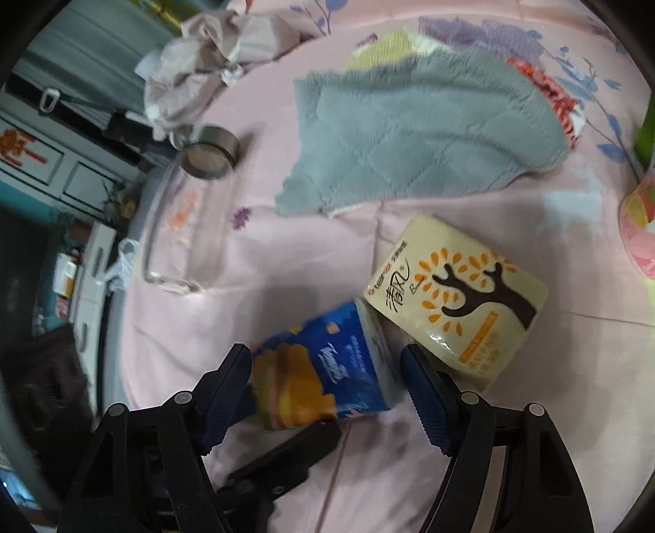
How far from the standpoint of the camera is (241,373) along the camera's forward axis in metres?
0.100

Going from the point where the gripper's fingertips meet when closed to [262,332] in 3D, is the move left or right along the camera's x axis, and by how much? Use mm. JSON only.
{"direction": "left", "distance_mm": 44}

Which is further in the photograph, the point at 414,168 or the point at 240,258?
the point at 240,258

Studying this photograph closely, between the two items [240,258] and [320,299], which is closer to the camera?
[320,299]

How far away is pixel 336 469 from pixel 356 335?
83 mm

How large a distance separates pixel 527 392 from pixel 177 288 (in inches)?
10.35

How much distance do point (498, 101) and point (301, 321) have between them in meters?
0.164

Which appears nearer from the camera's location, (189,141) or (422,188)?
(422,188)

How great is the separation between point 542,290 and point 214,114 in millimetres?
475

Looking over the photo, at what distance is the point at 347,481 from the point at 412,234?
13.5 cm

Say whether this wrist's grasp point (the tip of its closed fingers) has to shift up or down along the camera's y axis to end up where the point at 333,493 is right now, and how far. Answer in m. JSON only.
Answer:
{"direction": "down", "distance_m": 0.086}

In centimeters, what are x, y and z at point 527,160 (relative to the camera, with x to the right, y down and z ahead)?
(10.2, -6.0, 8.6)

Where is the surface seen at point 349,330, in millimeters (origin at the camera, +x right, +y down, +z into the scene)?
(10, 21, 105)

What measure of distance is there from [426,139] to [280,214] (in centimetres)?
10.9

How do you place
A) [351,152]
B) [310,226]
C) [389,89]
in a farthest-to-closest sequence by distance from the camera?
[310,226] → [351,152] → [389,89]

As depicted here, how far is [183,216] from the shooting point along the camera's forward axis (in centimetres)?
26.4

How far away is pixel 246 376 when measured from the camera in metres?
0.105

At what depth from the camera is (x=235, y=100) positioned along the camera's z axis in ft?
1.022

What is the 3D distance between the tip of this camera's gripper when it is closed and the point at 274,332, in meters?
0.046

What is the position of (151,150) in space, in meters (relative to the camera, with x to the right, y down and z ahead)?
(-0.858, -0.638, 0.903)

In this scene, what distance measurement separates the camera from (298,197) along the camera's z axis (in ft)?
0.537

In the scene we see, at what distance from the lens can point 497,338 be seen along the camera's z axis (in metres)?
0.079

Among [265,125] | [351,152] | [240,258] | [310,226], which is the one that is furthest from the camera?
[265,125]

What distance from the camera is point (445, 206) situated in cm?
12.8

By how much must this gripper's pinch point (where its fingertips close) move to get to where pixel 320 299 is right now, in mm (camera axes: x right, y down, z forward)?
(-4, -25, 20)

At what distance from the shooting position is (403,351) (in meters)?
0.102

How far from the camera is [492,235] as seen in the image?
11.1 centimetres
